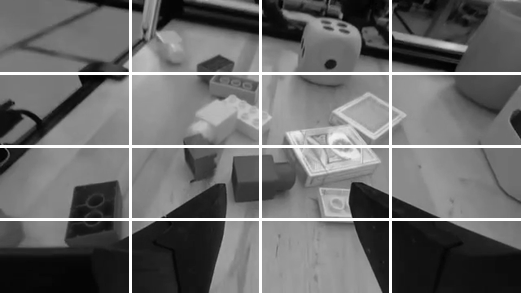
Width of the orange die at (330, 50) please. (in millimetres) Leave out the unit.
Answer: 88
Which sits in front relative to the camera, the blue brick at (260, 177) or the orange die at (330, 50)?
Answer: blue brick
